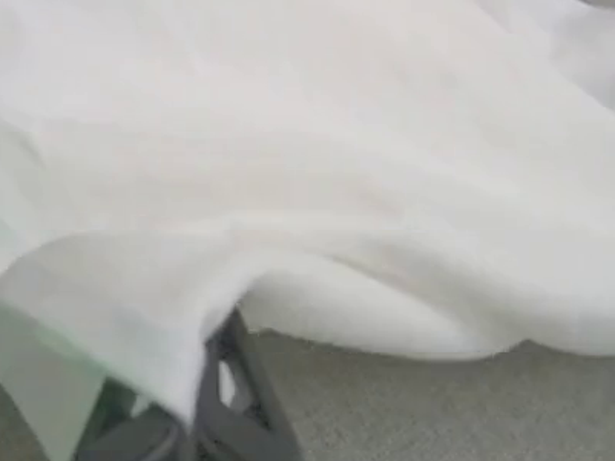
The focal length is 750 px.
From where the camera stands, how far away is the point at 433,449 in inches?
9.08

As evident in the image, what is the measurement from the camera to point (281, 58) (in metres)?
0.17

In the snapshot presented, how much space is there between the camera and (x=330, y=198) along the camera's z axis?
162 mm

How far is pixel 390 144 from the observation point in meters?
0.18

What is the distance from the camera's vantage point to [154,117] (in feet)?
0.46

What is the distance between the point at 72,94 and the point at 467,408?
0.549 feet

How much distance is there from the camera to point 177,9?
159mm

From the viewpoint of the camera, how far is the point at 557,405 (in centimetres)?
27.7

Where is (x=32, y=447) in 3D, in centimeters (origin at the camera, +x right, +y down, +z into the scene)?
(-5.9, 4.7, 15.3)

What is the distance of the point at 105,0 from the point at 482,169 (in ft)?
0.34

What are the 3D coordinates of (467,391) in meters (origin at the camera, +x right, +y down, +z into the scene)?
(0.049, 0.051, 0.248)

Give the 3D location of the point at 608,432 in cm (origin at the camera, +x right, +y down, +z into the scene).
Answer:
(10.6, 7.3, 29.1)

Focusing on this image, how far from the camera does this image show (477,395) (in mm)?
251

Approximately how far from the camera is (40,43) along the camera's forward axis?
0.13 meters
